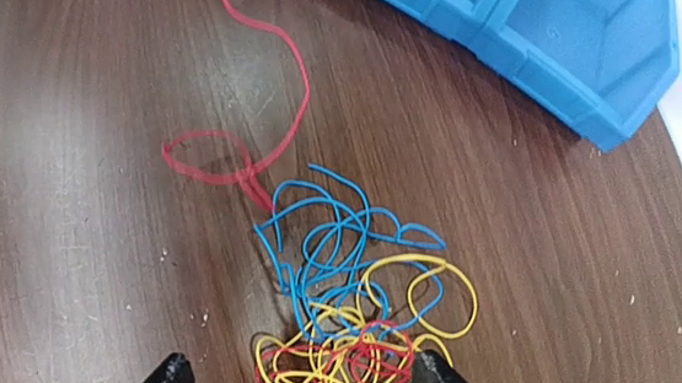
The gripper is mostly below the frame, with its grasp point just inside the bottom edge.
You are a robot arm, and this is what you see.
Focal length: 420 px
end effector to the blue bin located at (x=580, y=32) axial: 32 centimeters.
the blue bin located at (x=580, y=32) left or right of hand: Right.
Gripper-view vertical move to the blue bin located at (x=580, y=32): Up.
